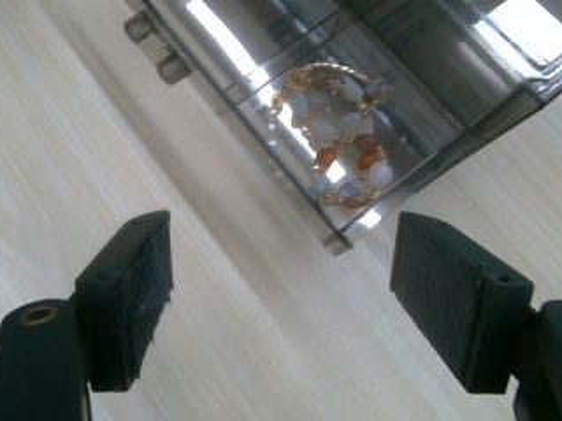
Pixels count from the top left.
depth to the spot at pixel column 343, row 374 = 209 mm
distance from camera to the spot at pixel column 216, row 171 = 230 mm
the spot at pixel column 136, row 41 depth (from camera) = 157 mm
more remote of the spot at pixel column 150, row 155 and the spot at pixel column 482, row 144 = The spot at pixel column 150, row 155
